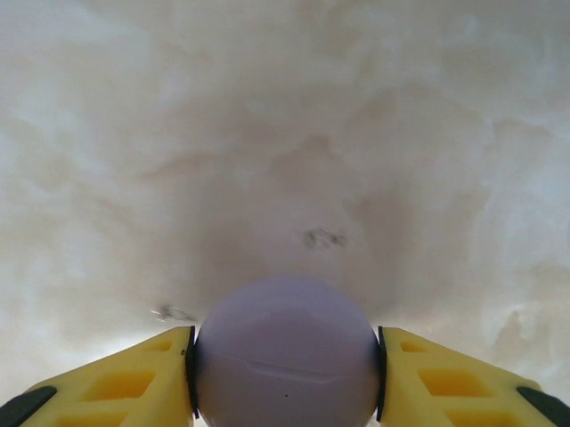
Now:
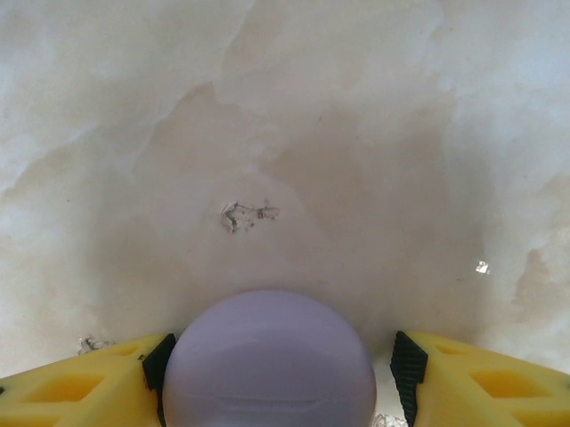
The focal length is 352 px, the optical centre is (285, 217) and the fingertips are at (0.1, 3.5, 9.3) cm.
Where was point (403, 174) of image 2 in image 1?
[443, 237]
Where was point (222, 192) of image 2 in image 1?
[311, 217]
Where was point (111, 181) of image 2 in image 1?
[230, 186]
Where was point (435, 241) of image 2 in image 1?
[451, 288]
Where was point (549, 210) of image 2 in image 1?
[531, 286]
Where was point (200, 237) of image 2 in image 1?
[285, 246]
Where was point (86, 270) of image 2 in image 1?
[186, 250]
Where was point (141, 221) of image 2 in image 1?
[243, 222]
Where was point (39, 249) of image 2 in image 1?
[153, 225]
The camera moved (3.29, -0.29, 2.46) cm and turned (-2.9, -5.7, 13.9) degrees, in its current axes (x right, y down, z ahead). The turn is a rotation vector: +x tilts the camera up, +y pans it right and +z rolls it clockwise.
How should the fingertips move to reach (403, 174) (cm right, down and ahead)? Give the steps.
In image 1: (443, 237)
Lens distortion: small
Corrected for the turn = (443, 237) rotated by (2.9, 5.7, -13.9) degrees = (485, 175)
Disparity in x = 485 - 403 = 82 px
Pixels from centre = 485 - 285 = 200 px
Depth = (focal length · move right - pixels from centre · move ahead) / disparity = (352 · 3.29 - 200 · 2.46) / 82 = (1158.08 - 492) / 82 = 666.08 / 82 = 8.1 cm
Right of the camera = (x - centre x) · depth / focal length = (403 - 285) · 8.1 / 352 = 2.7 cm
Down from the camera = (y - centre y) · depth / focal length = (174 - 217) · 8.1 / 352 = -1.0 cm
Offset = (right, down, depth) - fingertips = (2.7, -1.0, 8.1) - (0.1, 3.5, 9.3) = (2.6, -4.5, -1.2) cm
Would the fingertips close on that exact spot? no
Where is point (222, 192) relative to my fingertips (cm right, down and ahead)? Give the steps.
In image 1: (311, 217)
Lens distortion: small
Corrected for the turn = (311, 217) rotated by (2.9, 5.7, -13.9) degrees = (343, 189)
Disparity in x = 343 - 222 = 121 px
Pixels from centre = 343 - 285 = 58 px
Depth = (focal length · move right - pixels from centre · move ahead) / disparity = (352 · 3.29 - 58 · 2.46) / 121 = (1158.08 - 142.68) / 121 = 1015.4 / 121 = 8.4 cm
Right of the camera = (x - centre x) · depth / focal length = (222 - 285) · 8.4 / 352 = -1.5 cm
Down from the camera = (y - centre y) · depth / focal length = (192 - 217) · 8.4 / 352 = -0.6 cm
Offset = (right, down, depth) - fingertips = (-1.5, -0.6, 8.4) - (0.1, 3.5, 9.3) = (-1.6, -4.1, -0.9) cm
Would the fingertips close on that exact spot? no
